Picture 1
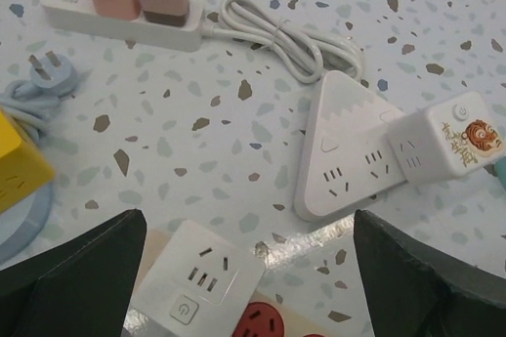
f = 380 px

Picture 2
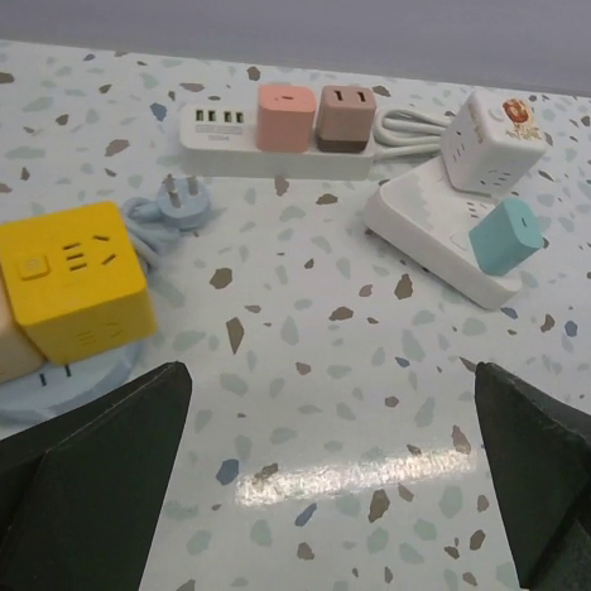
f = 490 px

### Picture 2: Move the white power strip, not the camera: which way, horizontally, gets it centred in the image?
left

